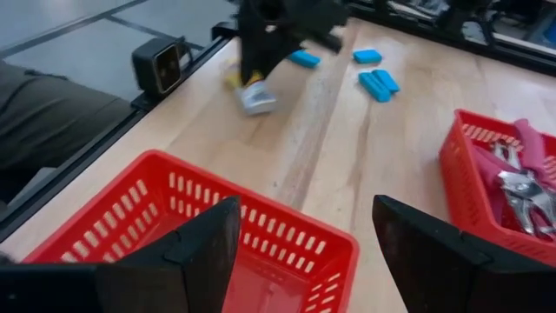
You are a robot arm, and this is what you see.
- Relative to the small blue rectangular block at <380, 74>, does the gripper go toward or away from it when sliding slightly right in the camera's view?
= toward
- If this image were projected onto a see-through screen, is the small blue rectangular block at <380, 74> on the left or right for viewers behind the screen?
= left
